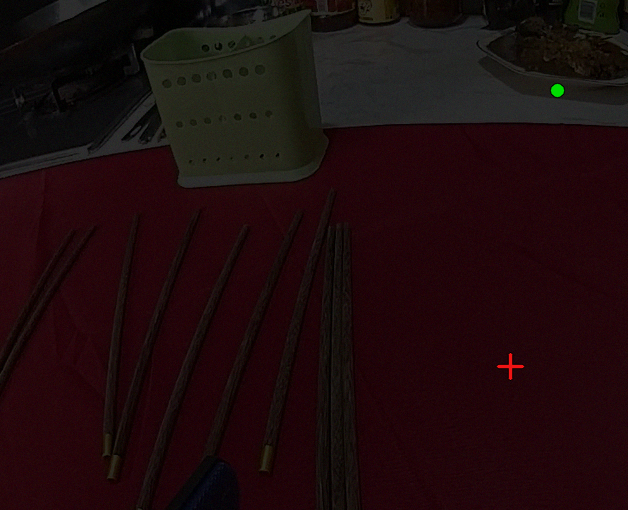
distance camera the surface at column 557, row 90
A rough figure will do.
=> 55 cm
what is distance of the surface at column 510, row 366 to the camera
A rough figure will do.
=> 29 cm
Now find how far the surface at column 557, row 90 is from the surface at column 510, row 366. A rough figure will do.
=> 41 cm
